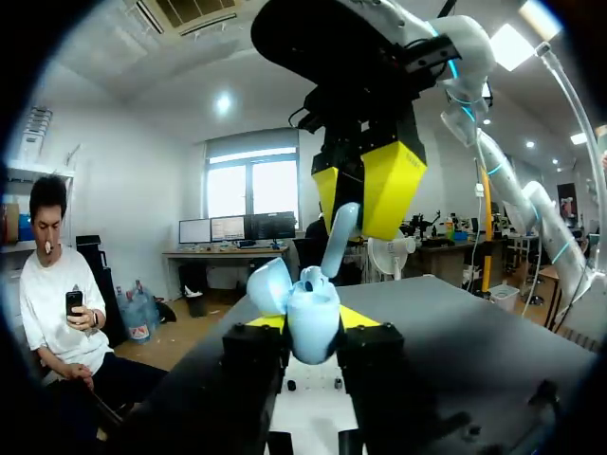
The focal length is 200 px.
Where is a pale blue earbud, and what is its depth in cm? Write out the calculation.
Location: (340, 236)
Endpoints: (330, 277), (352, 202)
Size in pixels = √((352 − 330)² + (277 − 202)²) = 78 px
True size ≈ 3.4 cm
Depth = focal length × true size / size in pixels = 200 × 3.4 / 78 = 8.7 cm
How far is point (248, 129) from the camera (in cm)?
270.1
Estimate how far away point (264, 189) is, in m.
2.987
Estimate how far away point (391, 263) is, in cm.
117.2
